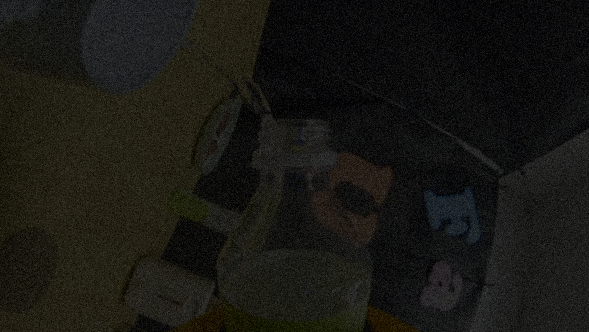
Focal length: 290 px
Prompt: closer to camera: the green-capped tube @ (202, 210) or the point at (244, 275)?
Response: The point at (244, 275).

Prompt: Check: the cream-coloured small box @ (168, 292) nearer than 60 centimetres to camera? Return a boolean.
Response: True

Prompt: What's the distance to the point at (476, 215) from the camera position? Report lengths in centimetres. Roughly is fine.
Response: About 117 centimetres.

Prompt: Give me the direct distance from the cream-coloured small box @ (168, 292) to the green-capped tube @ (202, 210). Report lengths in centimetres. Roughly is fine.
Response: About 21 centimetres.

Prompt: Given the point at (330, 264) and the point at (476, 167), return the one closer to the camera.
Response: The point at (330, 264).

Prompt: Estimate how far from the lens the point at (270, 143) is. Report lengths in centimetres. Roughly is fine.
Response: About 11 centimetres.

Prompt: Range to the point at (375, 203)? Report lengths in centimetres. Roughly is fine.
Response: About 100 centimetres.

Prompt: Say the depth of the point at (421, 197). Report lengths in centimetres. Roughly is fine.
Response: About 108 centimetres.

